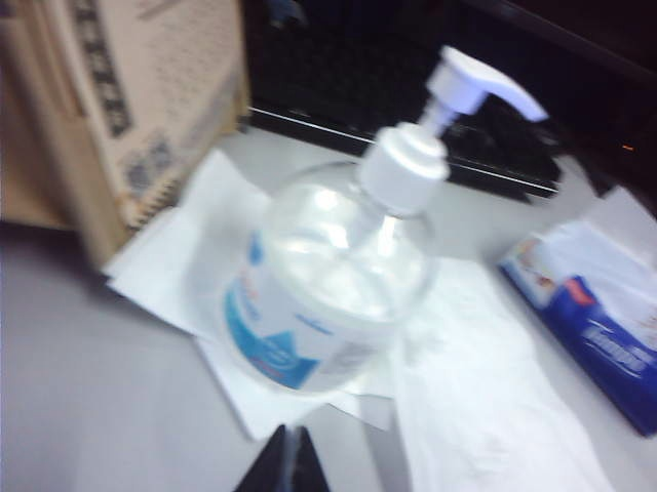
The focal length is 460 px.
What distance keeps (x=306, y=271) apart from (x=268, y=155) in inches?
7.96

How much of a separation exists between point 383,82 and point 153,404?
0.358 meters

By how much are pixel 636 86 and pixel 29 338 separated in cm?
73.7

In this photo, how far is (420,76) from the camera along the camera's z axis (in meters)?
0.493

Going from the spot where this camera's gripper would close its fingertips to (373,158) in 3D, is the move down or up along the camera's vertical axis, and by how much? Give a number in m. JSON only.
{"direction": "up", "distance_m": 0.073}

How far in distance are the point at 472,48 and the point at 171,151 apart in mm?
484

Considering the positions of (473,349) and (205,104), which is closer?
(205,104)

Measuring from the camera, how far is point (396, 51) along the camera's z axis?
1.756 ft

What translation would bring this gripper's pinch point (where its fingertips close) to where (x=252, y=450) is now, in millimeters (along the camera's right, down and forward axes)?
(-29, 52, 113)

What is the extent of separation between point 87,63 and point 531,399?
1.004ft

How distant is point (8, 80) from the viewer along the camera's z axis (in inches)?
6.04

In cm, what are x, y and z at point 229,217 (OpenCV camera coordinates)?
(-5.9, -1.6, 25.5)

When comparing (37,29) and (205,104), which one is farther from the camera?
(205,104)

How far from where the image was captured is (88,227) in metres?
0.196

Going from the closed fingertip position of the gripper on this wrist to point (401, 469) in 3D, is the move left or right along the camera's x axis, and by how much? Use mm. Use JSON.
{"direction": "right", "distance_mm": 41}

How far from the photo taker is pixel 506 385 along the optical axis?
304mm

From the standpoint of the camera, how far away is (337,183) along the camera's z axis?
0.195 meters

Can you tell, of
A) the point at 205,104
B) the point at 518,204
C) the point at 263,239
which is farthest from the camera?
the point at 518,204

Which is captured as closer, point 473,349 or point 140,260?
point 140,260

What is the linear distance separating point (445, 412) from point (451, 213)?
0.209 m

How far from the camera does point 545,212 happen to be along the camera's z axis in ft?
1.716

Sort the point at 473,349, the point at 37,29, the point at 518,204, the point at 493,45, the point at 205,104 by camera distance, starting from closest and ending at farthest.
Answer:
the point at 37,29, the point at 205,104, the point at 473,349, the point at 518,204, the point at 493,45

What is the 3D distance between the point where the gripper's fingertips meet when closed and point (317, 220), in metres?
0.105

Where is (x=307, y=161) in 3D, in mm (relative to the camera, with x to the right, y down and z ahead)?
(-25, -71, 384)

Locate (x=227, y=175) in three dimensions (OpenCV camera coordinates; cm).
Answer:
(-6.1, -3.9, 25.7)

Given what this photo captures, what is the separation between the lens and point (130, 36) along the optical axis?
198mm

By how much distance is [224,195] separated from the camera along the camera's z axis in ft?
0.832
